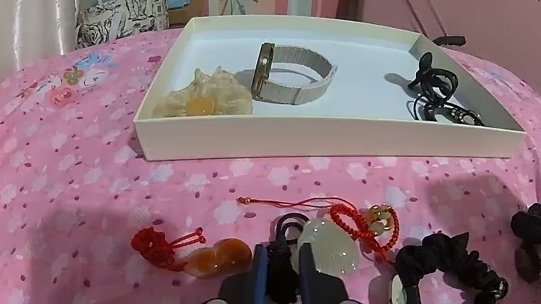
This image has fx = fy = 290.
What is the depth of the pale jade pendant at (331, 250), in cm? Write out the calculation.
Actual size ≈ 3.3 cm
Edges: (305, 223), (351, 271)
Apparent size = √((351 - 305)² + (271 - 223)²) = 66 px
Depth = focal length · actual size / apparent size = 290 · 3.3 / 66 = 14.5 cm
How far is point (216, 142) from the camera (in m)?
0.173
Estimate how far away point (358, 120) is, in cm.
16.9
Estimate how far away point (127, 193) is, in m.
0.156
